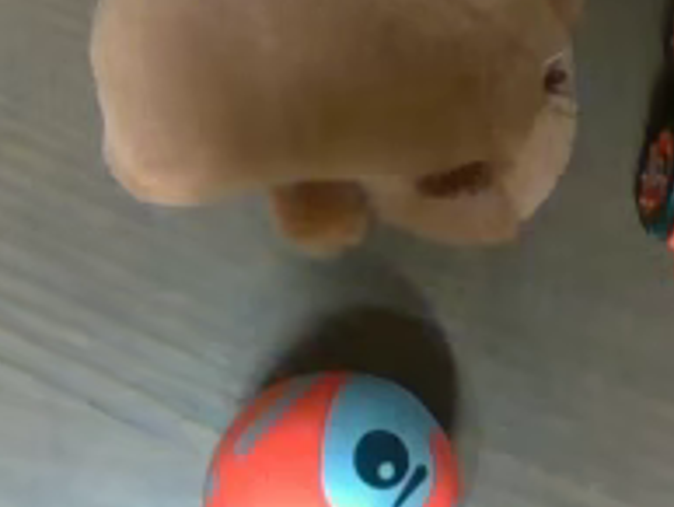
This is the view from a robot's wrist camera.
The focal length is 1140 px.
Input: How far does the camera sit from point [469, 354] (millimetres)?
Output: It's roughly 294 millimetres from the lens.
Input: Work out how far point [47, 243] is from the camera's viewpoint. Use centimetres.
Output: 29.8 centimetres from the camera.
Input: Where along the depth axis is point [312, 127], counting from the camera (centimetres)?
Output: It's about 22.5 centimetres away.
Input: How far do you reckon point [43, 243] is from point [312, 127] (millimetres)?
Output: About 104 millimetres.
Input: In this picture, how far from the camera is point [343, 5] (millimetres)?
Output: I'd say 213 millimetres.
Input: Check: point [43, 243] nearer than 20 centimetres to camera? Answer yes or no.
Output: No.
